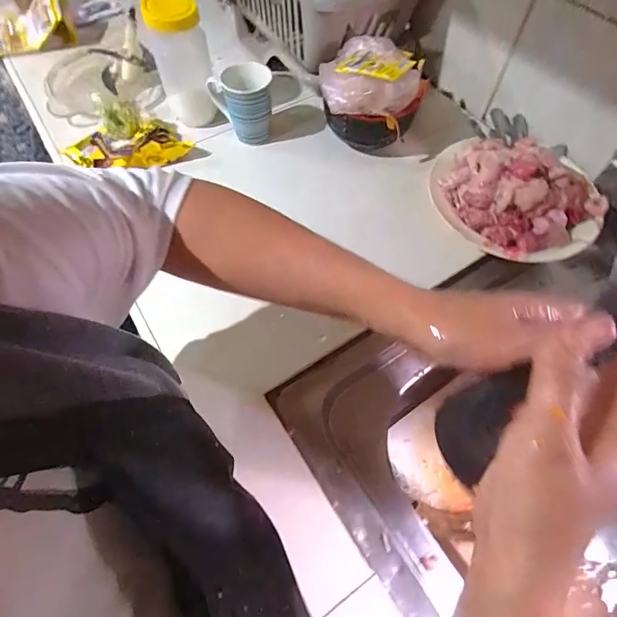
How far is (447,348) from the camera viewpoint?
0.242 meters

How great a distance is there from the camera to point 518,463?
0.176 meters

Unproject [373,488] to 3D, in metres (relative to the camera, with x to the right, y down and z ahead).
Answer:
(0.070, 0.193, 0.422)

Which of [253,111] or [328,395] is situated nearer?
[328,395]

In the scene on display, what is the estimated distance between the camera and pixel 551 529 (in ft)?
0.530

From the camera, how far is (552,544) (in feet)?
0.527

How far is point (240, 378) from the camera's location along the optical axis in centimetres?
42.4

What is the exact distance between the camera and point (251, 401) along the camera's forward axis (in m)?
0.412

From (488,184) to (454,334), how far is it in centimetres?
30.8

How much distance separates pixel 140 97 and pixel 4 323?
2.152 ft

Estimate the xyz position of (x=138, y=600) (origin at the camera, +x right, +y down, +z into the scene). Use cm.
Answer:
(-7.0, 12.0, 16.1)

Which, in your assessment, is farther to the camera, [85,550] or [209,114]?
[209,114]

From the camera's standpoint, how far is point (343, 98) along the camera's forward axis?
20.12 inches

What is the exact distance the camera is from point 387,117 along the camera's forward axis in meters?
0.512

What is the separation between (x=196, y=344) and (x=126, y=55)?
1.675 ft

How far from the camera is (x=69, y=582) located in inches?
5.94

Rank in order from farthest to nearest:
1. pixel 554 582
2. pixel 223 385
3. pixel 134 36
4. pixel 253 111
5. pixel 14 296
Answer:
1. pixel 134 36
2. pixel 253 111
3. pixel 223 385
4. pixel 14 296
5. pixel 554 582

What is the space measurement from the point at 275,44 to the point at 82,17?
0.456 m

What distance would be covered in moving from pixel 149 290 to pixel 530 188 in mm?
468

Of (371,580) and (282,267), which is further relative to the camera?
(371,580)

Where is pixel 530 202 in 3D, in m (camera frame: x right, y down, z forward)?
(0.270, -0.129, 0.478)

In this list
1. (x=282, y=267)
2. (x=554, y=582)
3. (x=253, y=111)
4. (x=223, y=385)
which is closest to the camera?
(x=554, y=582)

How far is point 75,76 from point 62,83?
0.026m
